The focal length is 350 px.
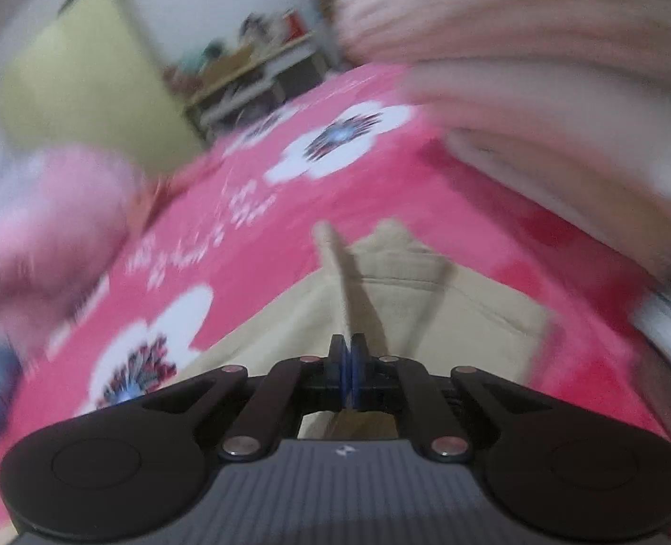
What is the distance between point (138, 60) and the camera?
148.1 cm

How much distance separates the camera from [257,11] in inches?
67.76

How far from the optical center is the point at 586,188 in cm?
14.8

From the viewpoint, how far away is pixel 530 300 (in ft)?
0.547

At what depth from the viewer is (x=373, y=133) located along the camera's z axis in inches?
17.65

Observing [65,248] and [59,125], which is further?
[59,125]

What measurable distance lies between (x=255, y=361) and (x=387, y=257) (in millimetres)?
108

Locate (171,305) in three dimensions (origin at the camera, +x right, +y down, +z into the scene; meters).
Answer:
(-0.178, 0.037, 0.355)

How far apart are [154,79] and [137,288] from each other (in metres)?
1.725

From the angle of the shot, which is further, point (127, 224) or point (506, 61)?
point (127, 224)

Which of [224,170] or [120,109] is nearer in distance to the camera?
[224,170]

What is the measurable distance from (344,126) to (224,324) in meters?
0.378

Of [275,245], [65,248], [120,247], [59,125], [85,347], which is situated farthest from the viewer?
[59,125]

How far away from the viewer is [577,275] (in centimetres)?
16.7

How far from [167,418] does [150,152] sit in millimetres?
2094

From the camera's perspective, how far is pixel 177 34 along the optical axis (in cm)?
168.2

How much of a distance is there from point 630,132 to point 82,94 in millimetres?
2293

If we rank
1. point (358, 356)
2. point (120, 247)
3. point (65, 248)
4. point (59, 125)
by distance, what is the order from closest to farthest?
1. point (358, 356)
2. point (65, 248)
3. point (120, 247)
4. point (59, 125)

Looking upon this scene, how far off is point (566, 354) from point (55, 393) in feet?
1.904

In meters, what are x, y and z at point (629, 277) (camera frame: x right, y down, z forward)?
(0.161, 0.004, 0.145)

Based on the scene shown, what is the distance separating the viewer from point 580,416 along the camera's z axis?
6.0cm

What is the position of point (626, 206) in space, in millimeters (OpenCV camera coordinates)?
(132, -29, 119)

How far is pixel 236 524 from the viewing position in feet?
0.136
